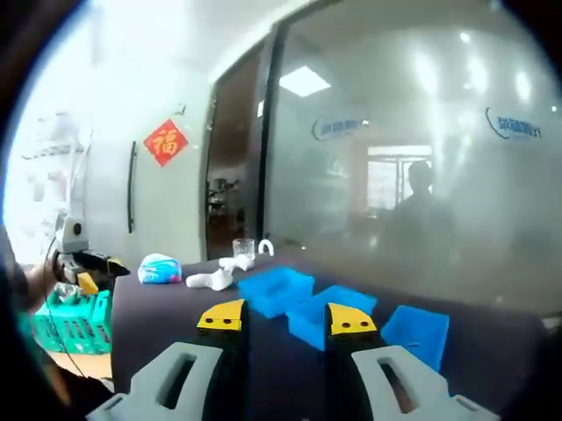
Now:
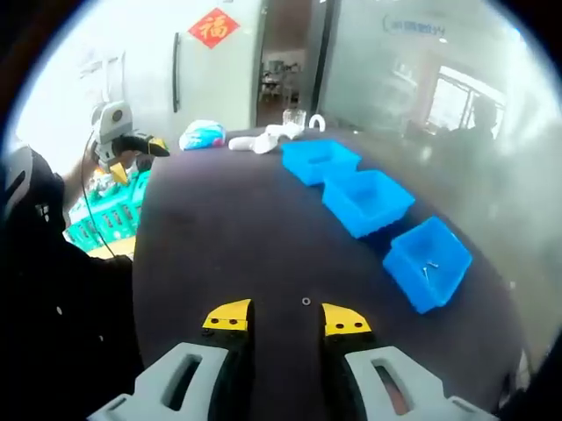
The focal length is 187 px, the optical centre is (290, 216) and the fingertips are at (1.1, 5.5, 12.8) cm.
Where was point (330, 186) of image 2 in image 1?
[294, 318]
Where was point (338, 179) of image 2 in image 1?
[299, 308]
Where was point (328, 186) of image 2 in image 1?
[292, 317]
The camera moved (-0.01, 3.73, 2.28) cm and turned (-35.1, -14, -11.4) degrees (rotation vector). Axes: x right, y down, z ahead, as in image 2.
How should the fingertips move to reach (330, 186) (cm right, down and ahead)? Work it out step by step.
In image 1: (294, 318)
Lens distortion: too large to triangulate
Estimated depth ~ 31.6 cm
Right of the camera ~ 6.9 cm
Down from the camera ~ -5.2 cm
Offset = (right, down, depth) - fingertips = (6.9, -5.2, 31.6) - (1.1, 5.5, 12.8) = (5.8, -10.7, 18.8) cm
Is that point where the fingertips would close? no
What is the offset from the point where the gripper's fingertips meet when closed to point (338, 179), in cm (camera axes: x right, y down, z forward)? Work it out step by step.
In image 1: (299, 308)
Lens distortion: too large to triangulate
Estimated depth ~ 33.9 cm
Right of the camera ~ 9.0 cm
Down from the camera ~ -7.0 cm
Offset = (right, down, depth) - fingertips = (9.0, -7.0, 33.9) - (1.1, 5.5, 12.8) = (7.9, -12.5, 21.1) cm
Is that point where the fingertips would close? no
